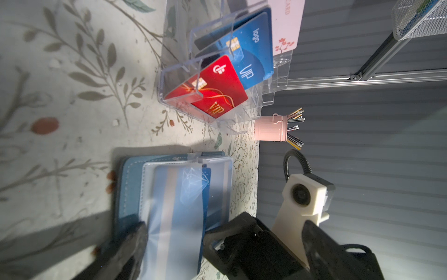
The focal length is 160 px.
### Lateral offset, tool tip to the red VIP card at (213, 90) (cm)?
left: 0.7 centimeters

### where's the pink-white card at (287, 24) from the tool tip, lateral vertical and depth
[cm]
right: 5.7 centimeters, up: 11.1 centimeters, forward: 10.3 centimeters

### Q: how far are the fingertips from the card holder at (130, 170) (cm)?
6.2 centimeters

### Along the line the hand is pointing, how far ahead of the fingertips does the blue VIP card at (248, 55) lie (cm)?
8.5 centimeters

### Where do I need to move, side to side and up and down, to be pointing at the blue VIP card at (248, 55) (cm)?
right: 2.3 centimeters, up: 8.8 centimeters

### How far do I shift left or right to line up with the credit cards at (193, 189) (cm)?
left: 2.3 centimeters

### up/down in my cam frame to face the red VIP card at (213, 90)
up

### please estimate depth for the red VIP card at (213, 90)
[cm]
13.2 centimeters

